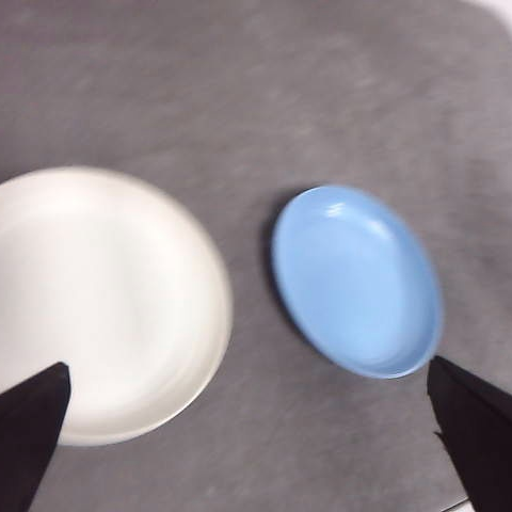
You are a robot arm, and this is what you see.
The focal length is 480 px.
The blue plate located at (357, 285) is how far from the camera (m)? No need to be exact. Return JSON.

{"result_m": 0.49}

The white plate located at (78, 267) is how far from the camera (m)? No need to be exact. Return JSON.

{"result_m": 0.37}

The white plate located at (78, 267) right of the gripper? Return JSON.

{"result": false}

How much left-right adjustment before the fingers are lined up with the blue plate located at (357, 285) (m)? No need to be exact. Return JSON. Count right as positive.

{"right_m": 0.11}

